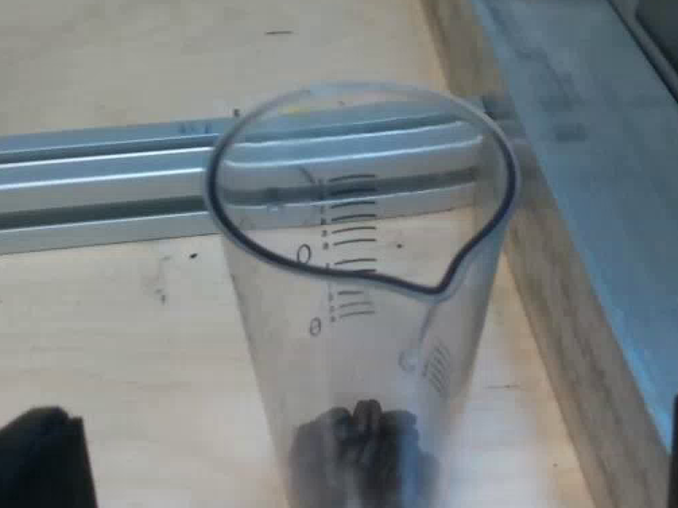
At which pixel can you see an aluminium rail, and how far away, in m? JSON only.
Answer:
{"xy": [61, 189], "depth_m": 0.269}

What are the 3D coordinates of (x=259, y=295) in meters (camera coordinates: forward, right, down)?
(0.132, -0.013, 0.007)

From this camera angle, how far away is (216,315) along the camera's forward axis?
262 mm

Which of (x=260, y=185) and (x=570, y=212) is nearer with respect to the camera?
(x=260, y=185)

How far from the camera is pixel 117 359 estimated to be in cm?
25.1

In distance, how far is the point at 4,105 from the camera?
0.351m

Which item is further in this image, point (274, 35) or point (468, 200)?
point (274, 35)

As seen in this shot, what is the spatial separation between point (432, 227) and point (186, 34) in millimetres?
173

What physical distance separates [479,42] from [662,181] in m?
0.096

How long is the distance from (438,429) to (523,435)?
0.241 ft

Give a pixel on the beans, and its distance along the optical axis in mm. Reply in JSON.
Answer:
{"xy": [361, 443], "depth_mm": 156}

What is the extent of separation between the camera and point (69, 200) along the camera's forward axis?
27.2 cm

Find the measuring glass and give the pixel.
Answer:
[361, 276]

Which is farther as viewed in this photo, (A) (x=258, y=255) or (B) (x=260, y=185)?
(B) (x=260, y=185)

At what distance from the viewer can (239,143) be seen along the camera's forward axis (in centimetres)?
14.6

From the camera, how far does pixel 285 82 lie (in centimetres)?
36.0

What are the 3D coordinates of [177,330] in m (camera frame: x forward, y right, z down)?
(0.258, -0.051, 0.024)

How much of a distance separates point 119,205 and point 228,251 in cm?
15.7

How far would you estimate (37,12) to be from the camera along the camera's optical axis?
408 millimetres

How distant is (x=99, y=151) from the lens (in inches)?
11.10
